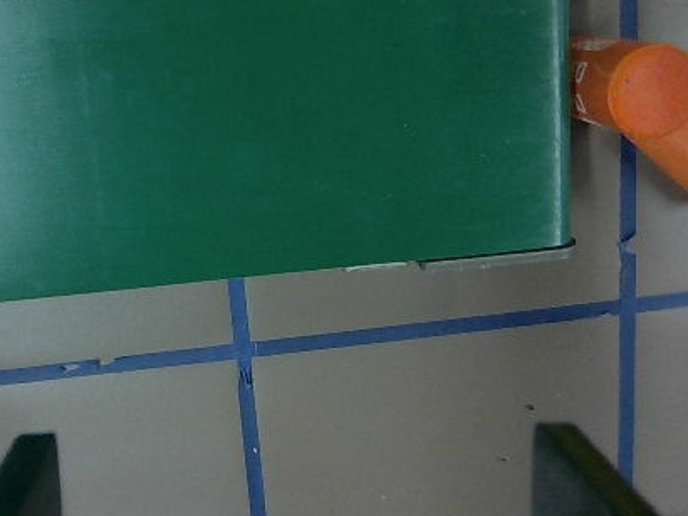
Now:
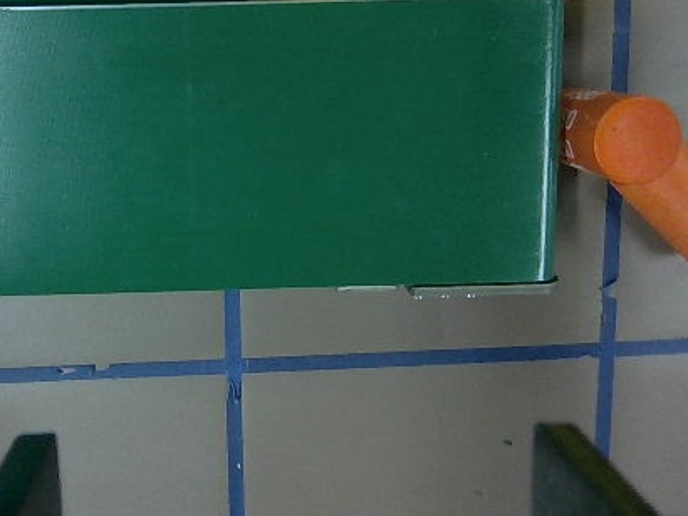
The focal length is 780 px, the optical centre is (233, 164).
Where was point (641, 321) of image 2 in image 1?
[663, 275]
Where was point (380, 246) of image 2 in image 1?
[385, 222]
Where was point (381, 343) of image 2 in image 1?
[393, 317]
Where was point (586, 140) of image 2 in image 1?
[598, 94]
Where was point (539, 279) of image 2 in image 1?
[556, 245]
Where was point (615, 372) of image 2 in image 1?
[637, 328]
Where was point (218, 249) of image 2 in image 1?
[216, 238]
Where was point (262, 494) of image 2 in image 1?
[281, 477]
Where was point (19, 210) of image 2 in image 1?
[2, 214]
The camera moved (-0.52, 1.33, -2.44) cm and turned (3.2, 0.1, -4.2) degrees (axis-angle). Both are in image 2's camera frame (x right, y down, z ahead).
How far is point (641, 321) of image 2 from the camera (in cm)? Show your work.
Same point in image 1: (663, 275)
Lens distortion: small
With the camera's turn undone = (663, 275) rotated by (-3.2, -0.1, 4.2) degrees = (655, 351)
Parallax in y = 351 − 321 = 30 px
Pixels from centre = 351 − 164 = 187 px
Depth = (focal length × move down − pixels from centre × move ahead) ÷ parallax = (780 × 1.33 − 187 × (-2.44)) ÷ 30 = (1037.4 − (-456.28)) ÷ 30 = 1493.68 ÷ 30 = 49.8 cm
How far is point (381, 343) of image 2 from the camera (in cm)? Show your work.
Same point in image 1: (393, 317)
Lens distortion: small
With the camera's turn undone = (393, 317) rotated by (-3.2, -0.1, 4.2) degrees = (380, 374)
Parallax in y = 374 − 343 = 31 px
Pixels from centre = 374 − 164 = 210 px
Depth = (focal length × move down − pixels from centre × move ahead) ÷ parallax = (780 × 1.33 − 210 × (-2.44)) ÷ 31 = (1037.4 − (-512.4)) ÷ 31 = 1549.8 ÷ 31 = 50.0 cm
